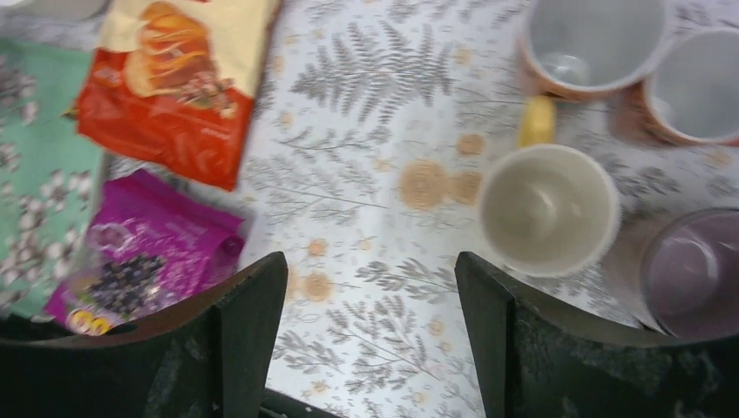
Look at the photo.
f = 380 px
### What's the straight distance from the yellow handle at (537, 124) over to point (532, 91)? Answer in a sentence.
The estimated distance from point (532, 91) to the yellow handle at (537, 124) is 2.5 inches.

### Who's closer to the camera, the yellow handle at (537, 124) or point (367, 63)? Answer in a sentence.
When the yellow handle at (537, 124) and point (367, 63) are compared by distance to the camera, the closer is the yellow handle at (537, 124).

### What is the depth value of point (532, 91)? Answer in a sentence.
Relative to the camera, point (532, 91) sits at a depth of 11.1 inches.

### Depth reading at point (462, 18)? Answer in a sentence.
The depth of point (462, 18) is 13.3 inches.

